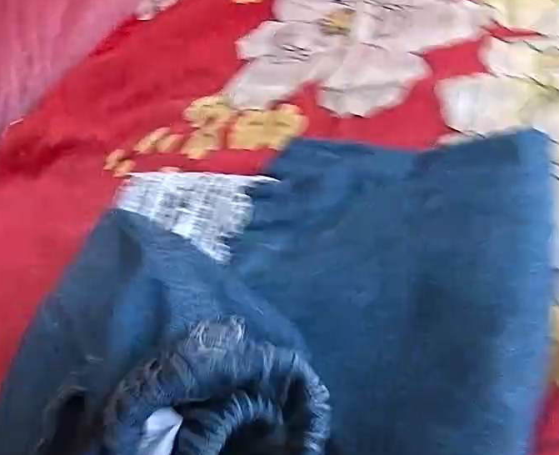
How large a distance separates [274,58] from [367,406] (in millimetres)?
233

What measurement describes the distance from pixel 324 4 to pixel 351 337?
251 millimetres

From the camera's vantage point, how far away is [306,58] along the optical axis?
285mm

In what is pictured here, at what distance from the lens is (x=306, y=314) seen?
0.147 m

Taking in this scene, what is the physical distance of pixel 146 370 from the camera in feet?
0.317

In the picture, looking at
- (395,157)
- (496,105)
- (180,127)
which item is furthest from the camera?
(180,127)

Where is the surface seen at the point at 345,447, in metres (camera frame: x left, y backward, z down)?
(-0.018, -0.122, 0.056)

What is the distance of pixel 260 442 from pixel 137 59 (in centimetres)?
35.6

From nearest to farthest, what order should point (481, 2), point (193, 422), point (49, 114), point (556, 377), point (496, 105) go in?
point (193, 422) < point (556, 377) < point (496, 105) < point (481, 2) < point (49, 114)

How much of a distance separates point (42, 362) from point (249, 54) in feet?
0.776

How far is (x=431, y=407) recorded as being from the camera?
117 millimetres

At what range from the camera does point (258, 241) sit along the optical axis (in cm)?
17.3

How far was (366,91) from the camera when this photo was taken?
0.775 ft

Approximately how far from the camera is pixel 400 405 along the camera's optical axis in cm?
12.0

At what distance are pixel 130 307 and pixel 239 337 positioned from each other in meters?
0.048

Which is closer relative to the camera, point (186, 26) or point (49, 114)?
point (186, 26)

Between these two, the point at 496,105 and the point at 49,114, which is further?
the point at 49,114

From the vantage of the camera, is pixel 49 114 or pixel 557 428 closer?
pixel 557 428

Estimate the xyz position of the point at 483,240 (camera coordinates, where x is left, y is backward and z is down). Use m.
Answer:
(-0.056, -0.133, 0.002)

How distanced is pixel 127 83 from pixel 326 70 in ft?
0.624

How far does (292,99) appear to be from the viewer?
0.861 ft

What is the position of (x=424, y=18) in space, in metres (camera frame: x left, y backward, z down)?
(-0.082, -0.258, -0.116)

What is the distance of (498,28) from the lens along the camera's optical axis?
228 millimetres
